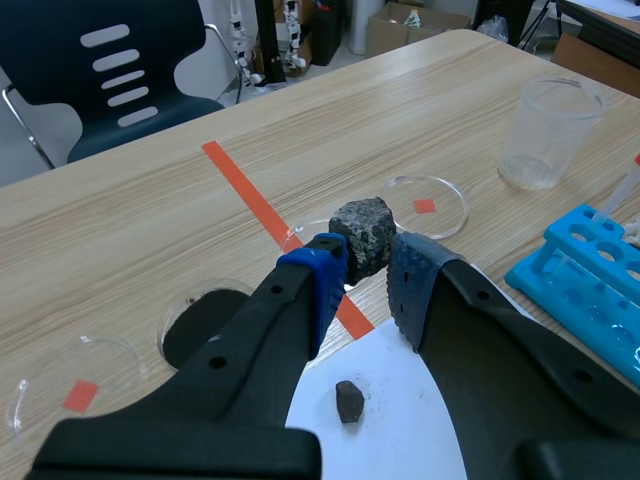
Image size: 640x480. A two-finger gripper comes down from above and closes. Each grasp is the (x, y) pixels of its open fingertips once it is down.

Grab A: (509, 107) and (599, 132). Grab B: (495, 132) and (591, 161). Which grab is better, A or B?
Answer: A

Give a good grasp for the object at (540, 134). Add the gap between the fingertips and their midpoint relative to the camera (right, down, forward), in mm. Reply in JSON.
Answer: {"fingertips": [[509, 107], [599, 133]], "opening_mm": 90, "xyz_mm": [237, -132, 404]}

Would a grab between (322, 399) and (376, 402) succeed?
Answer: Yes

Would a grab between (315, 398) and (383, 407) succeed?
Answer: Yes

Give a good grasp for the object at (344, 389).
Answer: [[320, 402], [378, 402]]

